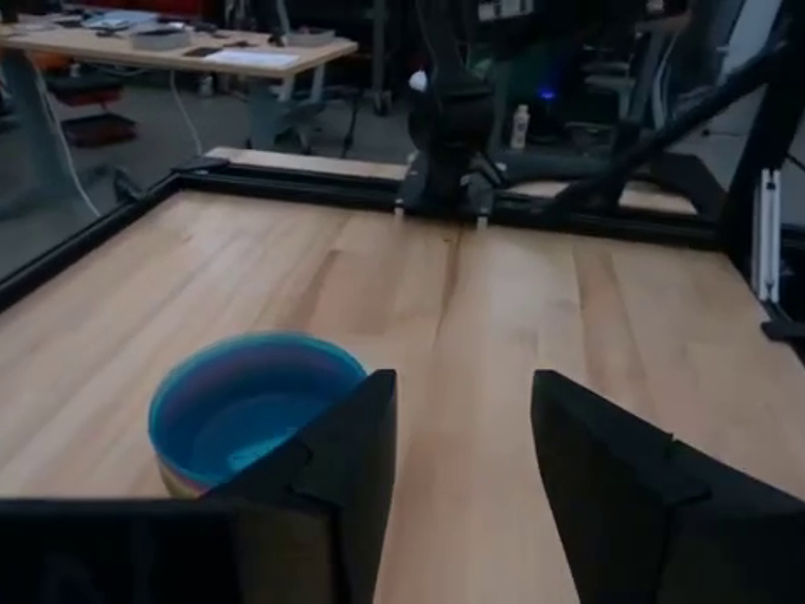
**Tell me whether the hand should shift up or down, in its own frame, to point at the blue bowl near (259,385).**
Down.

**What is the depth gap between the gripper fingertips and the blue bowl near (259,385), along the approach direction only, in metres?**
0.217 m.

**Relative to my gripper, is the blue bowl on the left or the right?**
Left.

